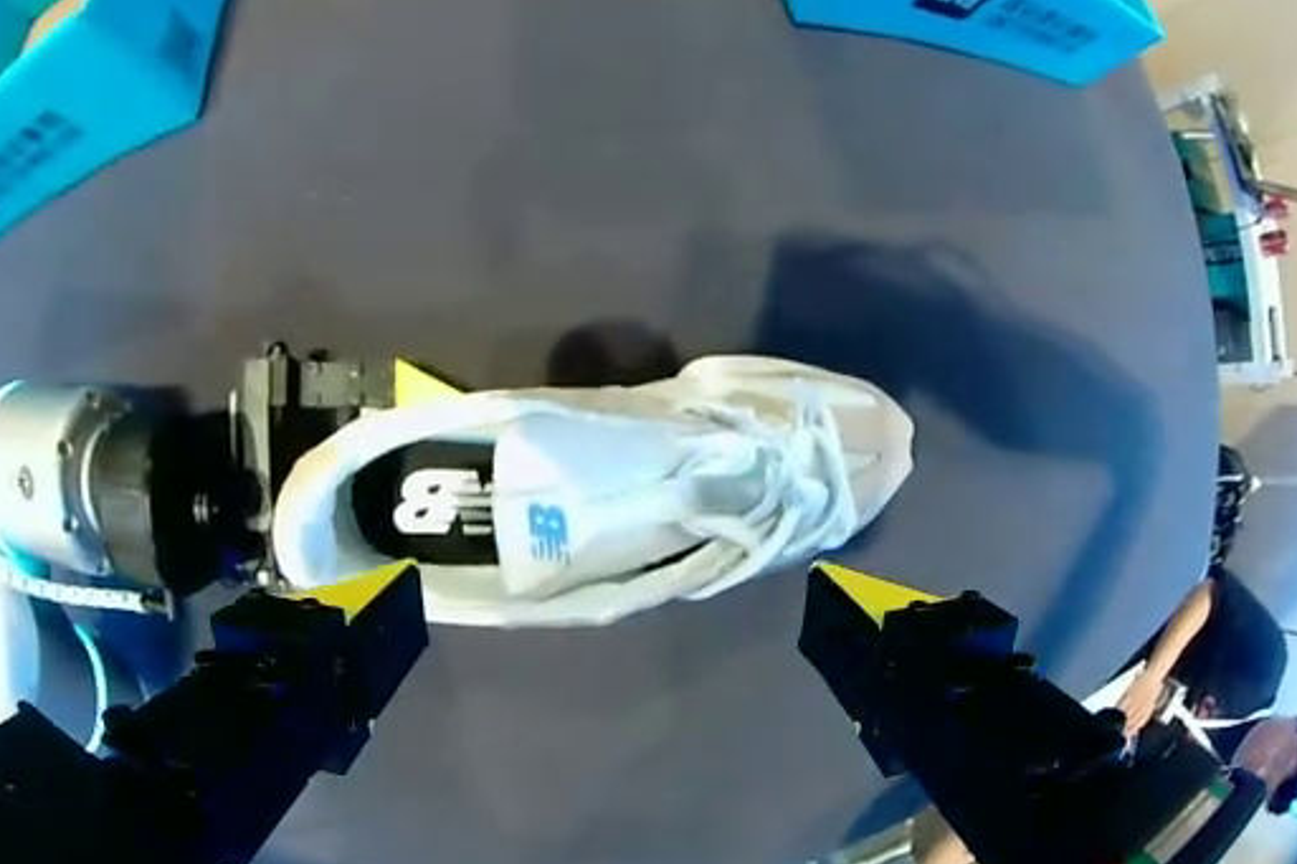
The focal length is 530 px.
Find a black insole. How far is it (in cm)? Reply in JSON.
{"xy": [419, 500], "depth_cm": 22.0}
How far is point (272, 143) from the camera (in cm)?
25.3
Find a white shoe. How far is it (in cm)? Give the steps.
Pixel: (543, 502)
Endpoints: (578, 387), (612, 618)
Apparent size = sqrt((612 - 578)**2 + (618 - 387)**2) = 233 px
Physical size ~ 8.1 cm
Depth = focal length * physical size / apparent size = 530 * 8.1 / 233 = 18.4 cm
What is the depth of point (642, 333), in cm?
27.6
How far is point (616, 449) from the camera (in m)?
0.183
